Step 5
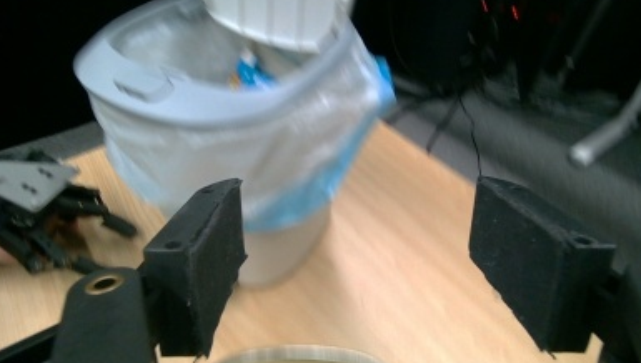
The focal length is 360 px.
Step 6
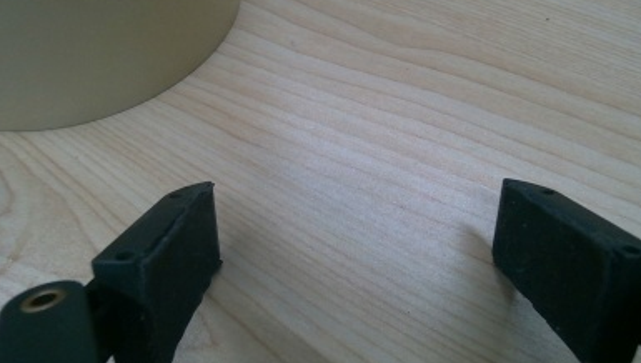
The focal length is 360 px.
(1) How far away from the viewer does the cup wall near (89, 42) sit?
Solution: ~10.5 cm
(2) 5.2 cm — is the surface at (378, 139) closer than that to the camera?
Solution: Nope
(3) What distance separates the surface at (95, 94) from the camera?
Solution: ~11.9 cm
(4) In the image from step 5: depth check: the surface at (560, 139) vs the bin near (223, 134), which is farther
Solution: The surface at (560, 139)
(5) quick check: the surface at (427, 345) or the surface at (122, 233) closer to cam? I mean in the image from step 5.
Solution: The surface at (427, 345)
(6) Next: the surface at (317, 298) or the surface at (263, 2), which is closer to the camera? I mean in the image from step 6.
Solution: The surface at (317, 298)
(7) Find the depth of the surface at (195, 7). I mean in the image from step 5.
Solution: ~34.7 cm
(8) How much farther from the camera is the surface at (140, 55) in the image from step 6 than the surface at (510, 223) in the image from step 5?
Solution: 3.6 cm
